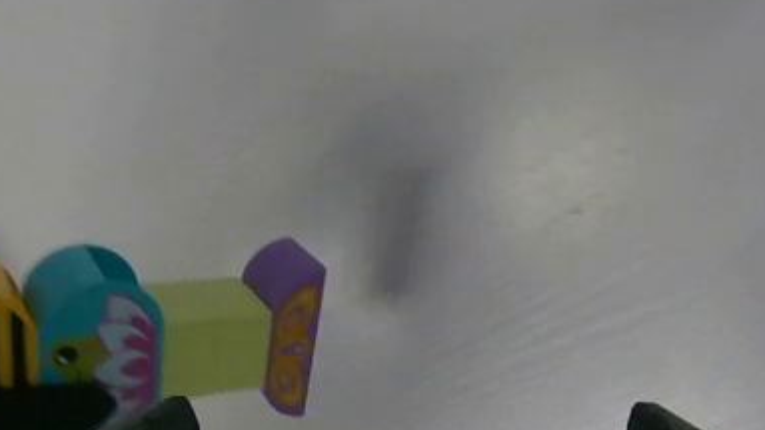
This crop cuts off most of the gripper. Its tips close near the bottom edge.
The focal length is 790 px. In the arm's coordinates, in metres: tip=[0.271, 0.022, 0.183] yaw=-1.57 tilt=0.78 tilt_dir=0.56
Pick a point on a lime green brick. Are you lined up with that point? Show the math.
Lime green brick: pixel (216, 319)
Where the gripper would land if lowered vertically: (637, 274)
Gap right in the picture ~ -0.104 m
Gap up in the picture ~ -0.005 m
Picture right, in the arm's axes = (cos(yaw), sin(yaw)) = (cos(-1.57), sin(-1.57)) = (0.001, -1.000)
Picture up, in the arm's axes = (-sin(yaw), cos(yaw)) = (1.000, 0.001)
Move = gap right * picture right + gap up * picture up = -0.104 * (0.001, -1.000) + (-0.005) * (1.000, 0.001) = (-0.005, 0.104) m
Target = tip + move = (0.271, 0.022) + (-0.005, 0.104) = (0.266, 0.126) m
Distance to move = sqrt((-0.005)**2 + 0.104**2) = 0.104 m
Lined up (within 0.02 m)? 0.104 >= 0.02, so no
